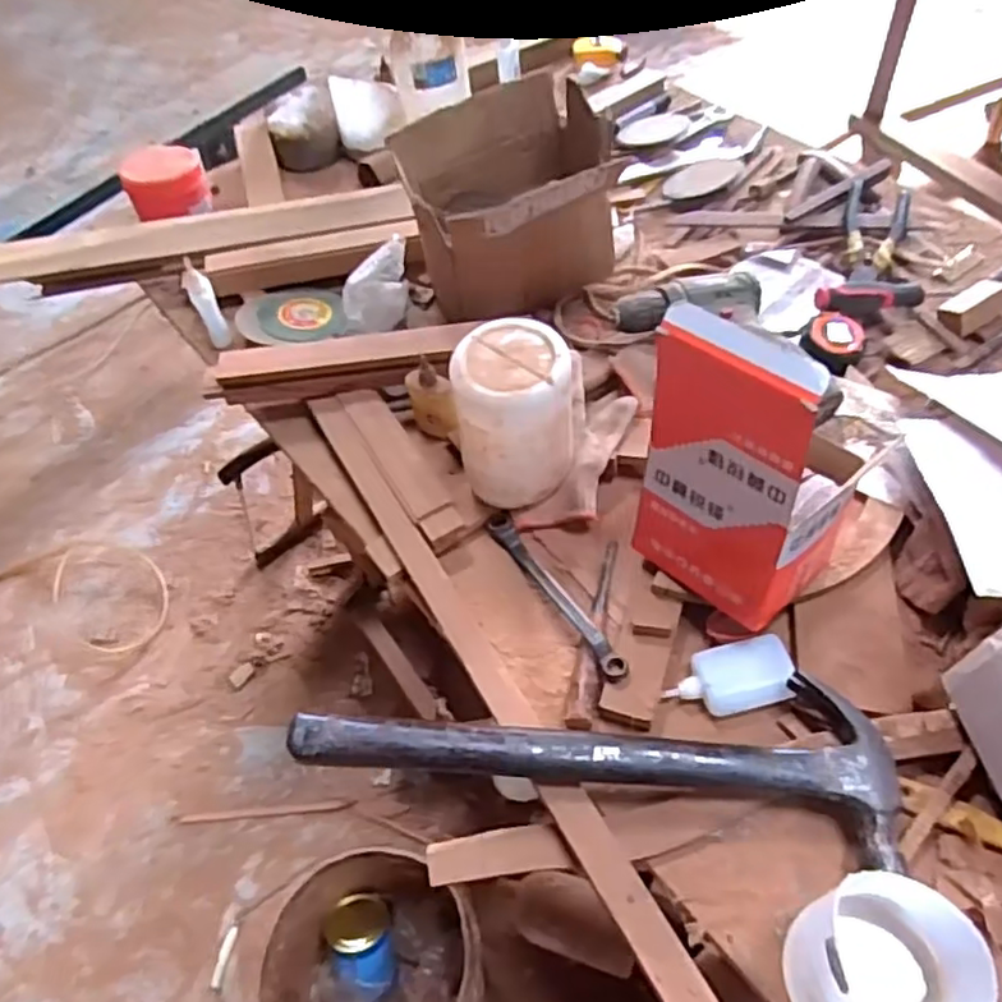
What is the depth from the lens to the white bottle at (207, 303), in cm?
87.5
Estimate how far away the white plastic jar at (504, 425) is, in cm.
68.0
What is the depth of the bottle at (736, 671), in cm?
60.9
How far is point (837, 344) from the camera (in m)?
0.782
